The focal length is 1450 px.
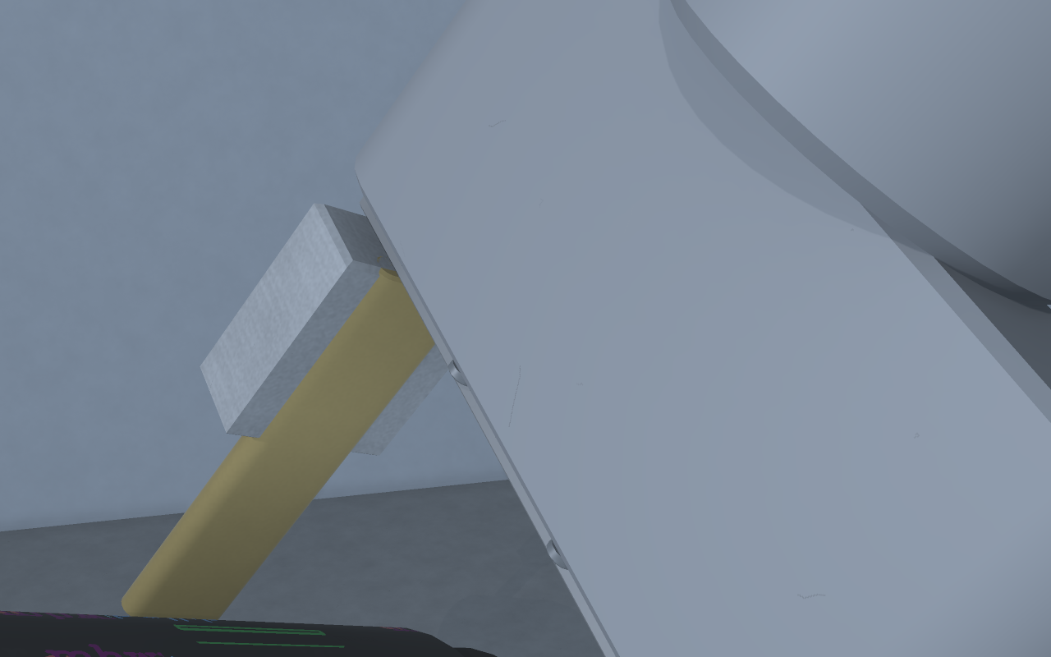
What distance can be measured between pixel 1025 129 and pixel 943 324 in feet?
0.072

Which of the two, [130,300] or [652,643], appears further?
[130,300]

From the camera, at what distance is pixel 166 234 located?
3056mm

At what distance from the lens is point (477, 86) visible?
0.708ft

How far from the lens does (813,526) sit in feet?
0.528

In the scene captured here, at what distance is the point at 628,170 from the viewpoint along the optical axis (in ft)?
0.626

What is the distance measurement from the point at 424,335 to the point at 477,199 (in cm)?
4.2

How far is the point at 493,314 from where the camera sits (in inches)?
8.05

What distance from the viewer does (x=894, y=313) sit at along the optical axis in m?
0.158

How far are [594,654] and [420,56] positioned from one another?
128.7 centimetres

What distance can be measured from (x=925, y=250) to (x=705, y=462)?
37mm

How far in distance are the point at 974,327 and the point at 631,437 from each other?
0.048 m

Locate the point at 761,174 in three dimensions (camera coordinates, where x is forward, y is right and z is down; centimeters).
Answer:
(17.5, 2.9, -1.9)

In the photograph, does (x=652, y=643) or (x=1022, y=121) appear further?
(x=652, y=643)

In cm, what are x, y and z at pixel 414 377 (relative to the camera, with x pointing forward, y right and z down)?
(25.5, -2.0, 0.9)

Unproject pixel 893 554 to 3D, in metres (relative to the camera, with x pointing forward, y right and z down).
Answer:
(0.153, 0.039, 0.024)

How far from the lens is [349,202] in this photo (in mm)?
3126

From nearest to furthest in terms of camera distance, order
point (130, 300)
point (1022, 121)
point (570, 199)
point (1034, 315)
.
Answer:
point (1022, 121) < point (1034, 315) < point (570, 199) < point (130, 300)

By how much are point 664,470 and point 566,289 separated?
1.21 inches

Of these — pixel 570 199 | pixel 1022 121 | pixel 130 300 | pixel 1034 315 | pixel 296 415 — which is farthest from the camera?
pixel 130 300

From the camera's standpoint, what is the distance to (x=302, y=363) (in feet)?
0.787

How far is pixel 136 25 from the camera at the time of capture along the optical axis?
9.549ft
